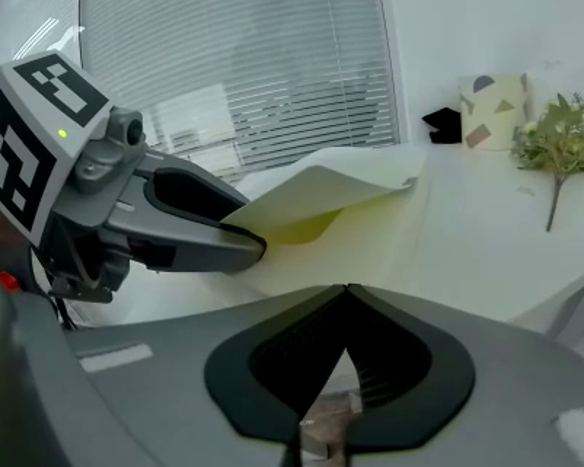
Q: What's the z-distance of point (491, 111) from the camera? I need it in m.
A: 0.298m
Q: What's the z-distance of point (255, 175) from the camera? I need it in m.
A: 0.669m
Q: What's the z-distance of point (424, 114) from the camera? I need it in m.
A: 0.505m
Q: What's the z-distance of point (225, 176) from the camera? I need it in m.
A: 0.745m
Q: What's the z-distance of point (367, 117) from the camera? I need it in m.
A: 0.574m
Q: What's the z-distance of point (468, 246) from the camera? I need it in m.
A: 0.182m
